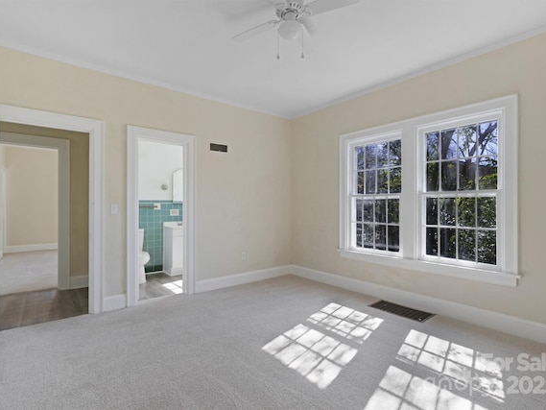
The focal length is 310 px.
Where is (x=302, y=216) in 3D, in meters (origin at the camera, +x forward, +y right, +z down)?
(5.28, 0.51, 0.20)

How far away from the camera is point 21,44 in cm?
305

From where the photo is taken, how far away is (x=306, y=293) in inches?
169

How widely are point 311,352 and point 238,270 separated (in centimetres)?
238

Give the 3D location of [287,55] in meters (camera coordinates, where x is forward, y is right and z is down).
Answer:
(3.27, 0.15, -1.59)

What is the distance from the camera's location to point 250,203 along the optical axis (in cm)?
496

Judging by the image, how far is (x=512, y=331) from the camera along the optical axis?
292 centimetres

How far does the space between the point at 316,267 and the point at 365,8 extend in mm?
3632

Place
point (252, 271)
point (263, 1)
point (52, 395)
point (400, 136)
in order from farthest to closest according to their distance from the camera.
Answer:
point (252, 271) > point (400, 136) > point (263, 1) > point (52, 395)

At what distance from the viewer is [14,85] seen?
306 centimetres

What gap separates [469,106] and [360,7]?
5.41 feet

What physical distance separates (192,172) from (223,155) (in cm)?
59

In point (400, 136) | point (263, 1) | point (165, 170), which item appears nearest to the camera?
point (263, 1)

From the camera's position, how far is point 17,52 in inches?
121

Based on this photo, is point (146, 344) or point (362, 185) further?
point (362, 185)

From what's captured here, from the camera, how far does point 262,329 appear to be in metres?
3.06

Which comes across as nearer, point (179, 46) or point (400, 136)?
point (179, 46)

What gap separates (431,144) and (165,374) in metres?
3.59

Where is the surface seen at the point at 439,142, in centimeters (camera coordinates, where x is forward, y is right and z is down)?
(357, 193, -72)

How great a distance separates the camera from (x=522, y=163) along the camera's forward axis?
2.90m

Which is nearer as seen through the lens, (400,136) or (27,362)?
(27,362)

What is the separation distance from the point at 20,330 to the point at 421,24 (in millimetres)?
4728

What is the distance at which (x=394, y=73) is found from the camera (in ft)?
12.0
